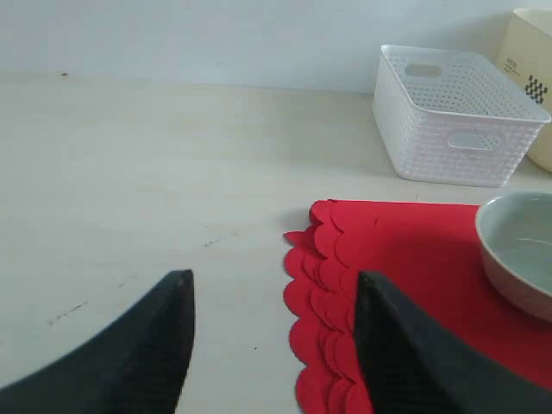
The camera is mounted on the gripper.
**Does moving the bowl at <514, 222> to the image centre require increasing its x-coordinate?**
no

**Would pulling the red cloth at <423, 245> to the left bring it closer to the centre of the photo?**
yes

